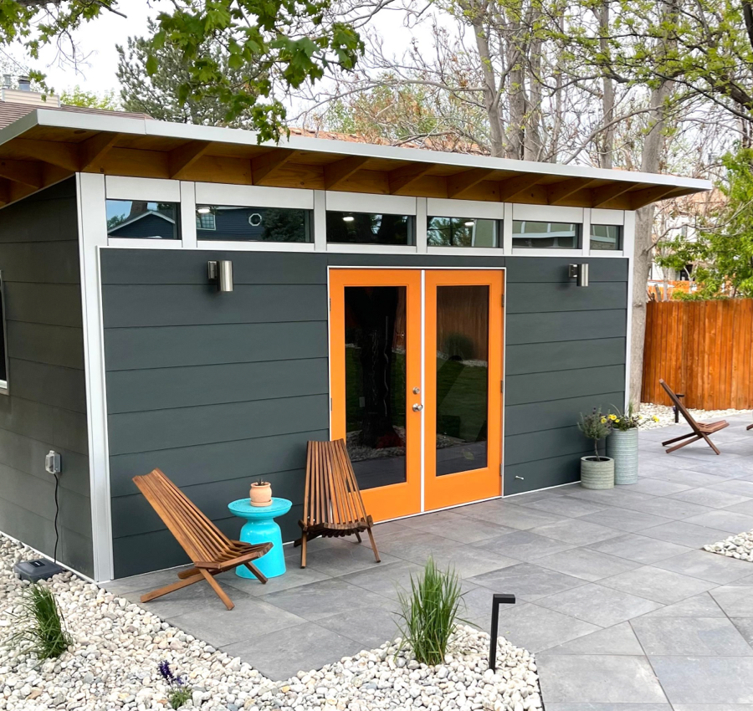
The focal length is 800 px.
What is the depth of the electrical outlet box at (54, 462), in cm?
537.9
